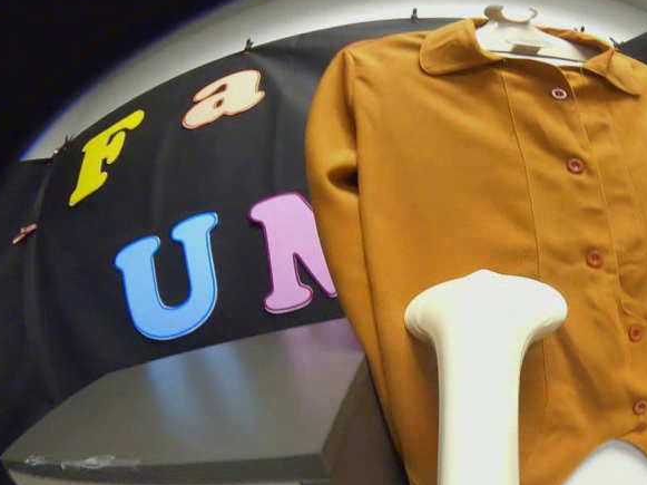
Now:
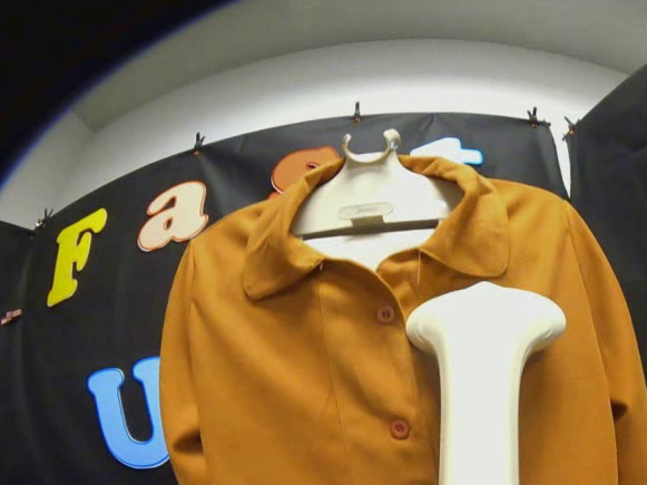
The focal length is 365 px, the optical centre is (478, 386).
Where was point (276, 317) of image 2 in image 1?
[456, 86]
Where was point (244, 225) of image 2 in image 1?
[411, 40]
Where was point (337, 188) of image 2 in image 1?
[492, 31]
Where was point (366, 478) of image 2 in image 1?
[547, 208]
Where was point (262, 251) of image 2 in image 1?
[443, 48]
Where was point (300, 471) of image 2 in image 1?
[481, 197]
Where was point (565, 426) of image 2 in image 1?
out of view
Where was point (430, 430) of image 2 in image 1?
[600, 178]
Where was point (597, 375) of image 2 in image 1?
out of view
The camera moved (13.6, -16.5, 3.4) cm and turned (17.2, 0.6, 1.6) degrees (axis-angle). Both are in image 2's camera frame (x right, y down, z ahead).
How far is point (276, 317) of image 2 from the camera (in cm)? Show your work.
Same point in image 1: (456, 86)
Lens distortion: too large to triangulate
Depth ≈ 25.9 cm
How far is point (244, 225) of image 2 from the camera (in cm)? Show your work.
Same point in image 1: (411, 40)
Lens distortion: too large to triangulate
Depth ≈ 26.2 cm
